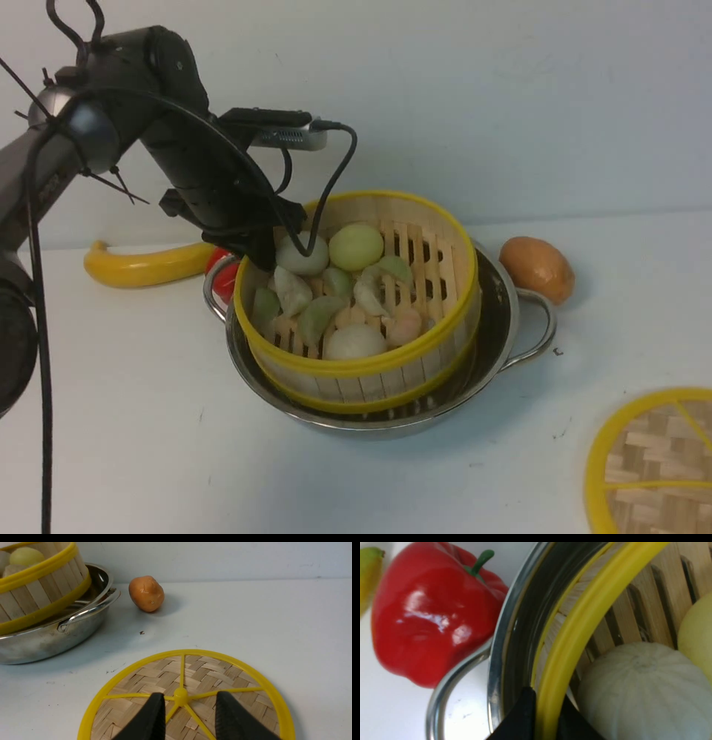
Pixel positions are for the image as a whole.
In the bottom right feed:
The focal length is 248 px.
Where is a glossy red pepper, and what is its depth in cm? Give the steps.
Location: (429, 616)
Endpoints: (378, 587), (487, 639)
Size in the image = √((487 - 378)² + (639 - 587)²) = 121 px
Physical size ≈ 6.5 cm
Distance = focal length × physical size / size in the image = 248 × 6.5 / 121 = 13.3 cm
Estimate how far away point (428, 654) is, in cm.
14.1
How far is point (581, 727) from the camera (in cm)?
8.1
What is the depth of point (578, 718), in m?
0.09
